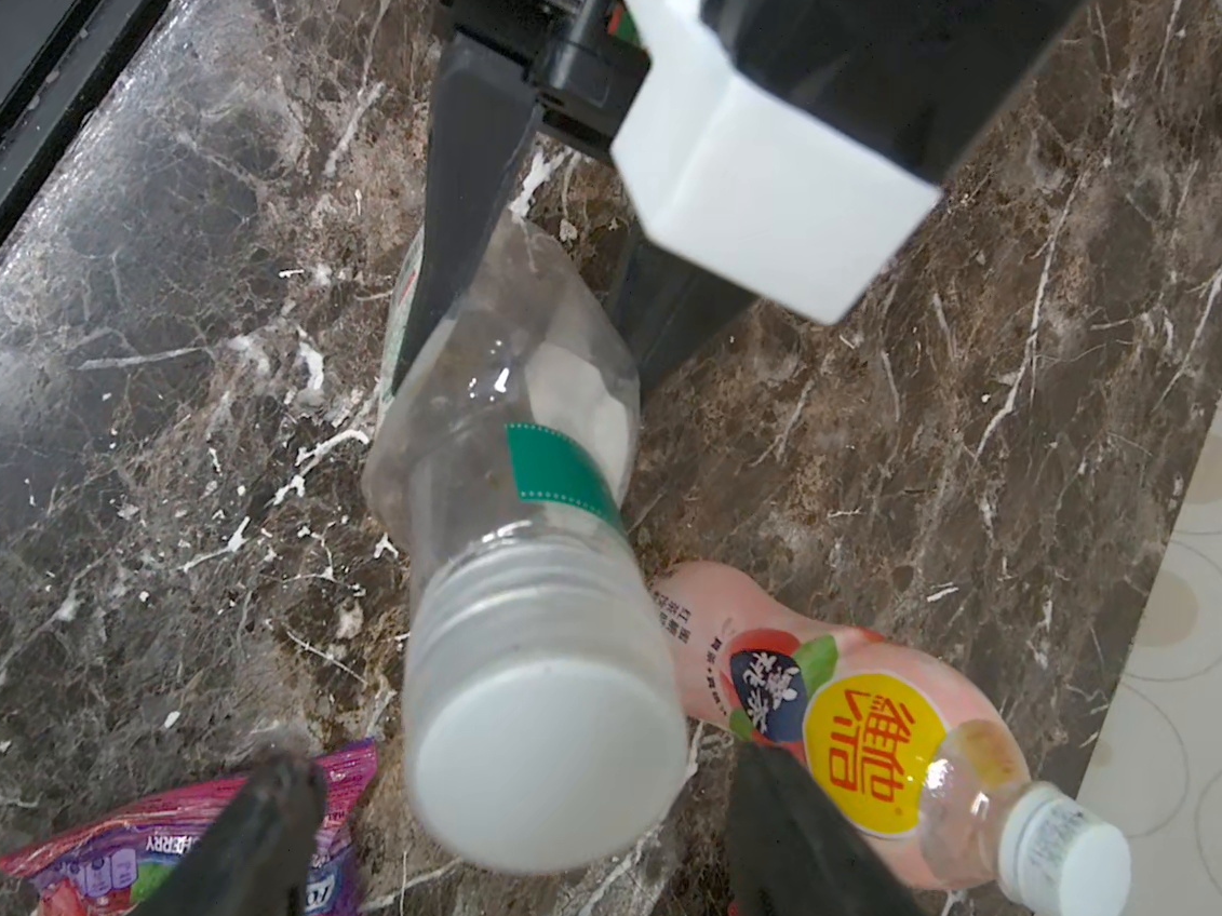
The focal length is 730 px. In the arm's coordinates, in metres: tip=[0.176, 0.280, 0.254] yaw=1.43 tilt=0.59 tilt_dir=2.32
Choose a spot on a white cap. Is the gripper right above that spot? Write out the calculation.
White cap: pixel (548, 772)
Going straight down, the gripper lands at: (528, 783)
Gap right in the picture ≈ 0.002 m
Gap up in the picture ≈ 0.001 m
Picture right, in the arm's axes = (cos(yaw), sin(yaw)) = (cos(1.43), sin(1.43)) = (0.140, 0.990)
Picture up, in the arm's axes = (-sin(yaw), cos(yaw)) = (-0.990, 0.140)
Move = gap right * picture right + gap up * picture up = 0.002 * (0.140, 0.990) + 0.001 * (-0.990, 0.140) = (-0.001, 0.002) m
Goal = tip + move = (0.176, 0.280) + (-0.001, 0.002) = (0.175, 0.282) m
Length of the move = sqrt((-0.001)^2 + 0.002^2) = 0.002 m
Lined up (within 0.02 m)? 0.002 < 0.02, so yes
